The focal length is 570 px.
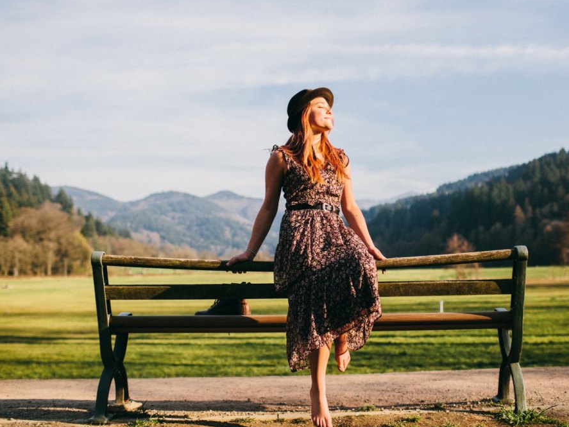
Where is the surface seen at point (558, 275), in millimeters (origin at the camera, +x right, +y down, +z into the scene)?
(32717, 7444, 65877)

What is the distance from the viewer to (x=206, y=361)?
47.1 ft

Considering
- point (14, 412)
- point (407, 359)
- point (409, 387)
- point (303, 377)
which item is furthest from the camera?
point (407, 359)

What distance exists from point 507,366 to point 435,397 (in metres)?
1.12

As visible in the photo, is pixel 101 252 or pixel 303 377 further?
pixel 303 377

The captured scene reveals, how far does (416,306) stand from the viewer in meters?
34.2

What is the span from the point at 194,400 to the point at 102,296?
1.95 metres

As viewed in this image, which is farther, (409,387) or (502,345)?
(409,387)

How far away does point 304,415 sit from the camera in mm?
4589

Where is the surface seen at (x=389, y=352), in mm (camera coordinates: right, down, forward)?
(2767, 3682, 14870)

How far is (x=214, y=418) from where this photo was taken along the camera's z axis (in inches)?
180

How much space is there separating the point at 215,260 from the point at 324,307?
90 cm

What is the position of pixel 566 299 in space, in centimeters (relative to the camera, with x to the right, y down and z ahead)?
(1665, 509, 3257)

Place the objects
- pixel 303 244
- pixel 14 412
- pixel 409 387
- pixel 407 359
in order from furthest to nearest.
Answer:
pixel 407 359 > pixel 409 387 > pixel 14 412 > pixel 303 244

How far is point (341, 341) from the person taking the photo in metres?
4.13

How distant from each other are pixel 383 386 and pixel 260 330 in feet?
8.60

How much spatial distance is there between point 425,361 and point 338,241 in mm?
9946

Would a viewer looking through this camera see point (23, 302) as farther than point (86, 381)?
Yes

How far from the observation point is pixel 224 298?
4.37m

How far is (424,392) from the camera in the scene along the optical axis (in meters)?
5.95

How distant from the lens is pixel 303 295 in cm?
405

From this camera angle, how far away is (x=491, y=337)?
18.6 meters

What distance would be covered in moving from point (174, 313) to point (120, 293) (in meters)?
27.2
